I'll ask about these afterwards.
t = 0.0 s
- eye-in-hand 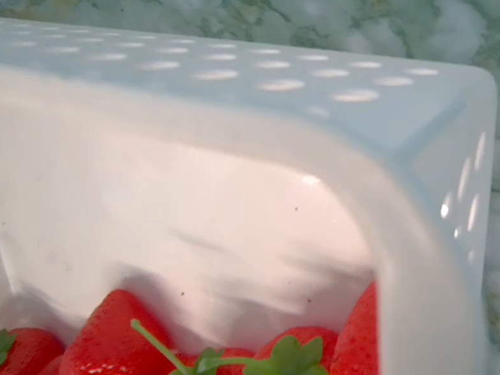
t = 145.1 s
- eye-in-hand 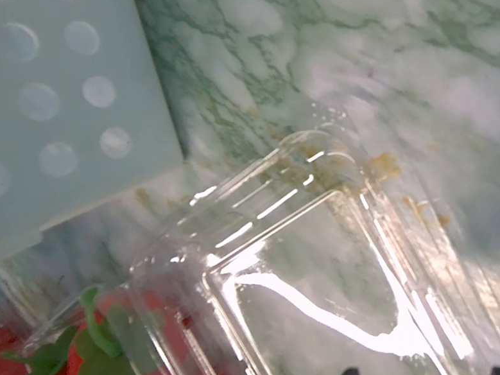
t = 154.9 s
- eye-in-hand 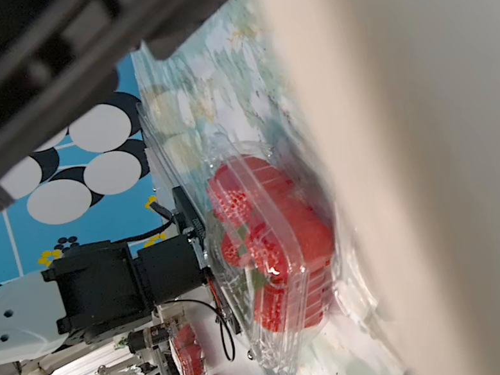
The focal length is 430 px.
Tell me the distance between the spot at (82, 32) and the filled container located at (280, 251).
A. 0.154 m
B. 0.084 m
A
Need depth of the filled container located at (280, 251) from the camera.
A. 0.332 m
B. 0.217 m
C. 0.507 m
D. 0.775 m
B
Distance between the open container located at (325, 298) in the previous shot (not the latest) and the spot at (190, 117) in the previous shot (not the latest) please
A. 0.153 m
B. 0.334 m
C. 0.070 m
C
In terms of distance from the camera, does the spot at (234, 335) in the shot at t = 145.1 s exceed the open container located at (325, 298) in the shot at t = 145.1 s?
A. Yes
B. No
A
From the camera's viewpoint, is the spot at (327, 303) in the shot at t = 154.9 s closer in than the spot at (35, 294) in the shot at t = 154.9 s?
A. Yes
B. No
A
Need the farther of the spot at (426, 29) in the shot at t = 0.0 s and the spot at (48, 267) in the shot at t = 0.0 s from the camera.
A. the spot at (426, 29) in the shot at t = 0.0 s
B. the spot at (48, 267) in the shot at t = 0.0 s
B
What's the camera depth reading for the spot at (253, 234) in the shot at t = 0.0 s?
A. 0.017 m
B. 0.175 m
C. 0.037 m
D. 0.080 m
B
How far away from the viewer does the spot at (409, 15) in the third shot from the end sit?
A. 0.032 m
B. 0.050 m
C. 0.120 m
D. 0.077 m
C
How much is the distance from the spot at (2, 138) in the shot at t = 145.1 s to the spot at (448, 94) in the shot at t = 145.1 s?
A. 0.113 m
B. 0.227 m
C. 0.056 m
A
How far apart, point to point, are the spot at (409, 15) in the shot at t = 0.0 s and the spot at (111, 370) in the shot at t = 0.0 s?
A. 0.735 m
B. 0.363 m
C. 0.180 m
C
